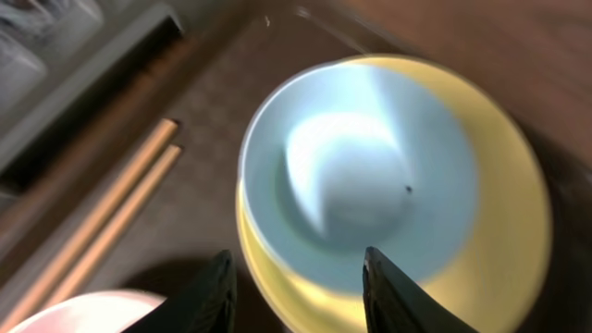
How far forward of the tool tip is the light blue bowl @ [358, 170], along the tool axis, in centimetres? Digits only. 10.6
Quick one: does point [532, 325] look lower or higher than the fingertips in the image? Lower.
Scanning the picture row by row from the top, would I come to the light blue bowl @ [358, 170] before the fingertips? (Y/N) Y.
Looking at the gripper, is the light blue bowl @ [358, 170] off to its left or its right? right
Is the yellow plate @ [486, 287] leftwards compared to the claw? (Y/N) N.
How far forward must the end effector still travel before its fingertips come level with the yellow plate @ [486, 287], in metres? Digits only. 0.062
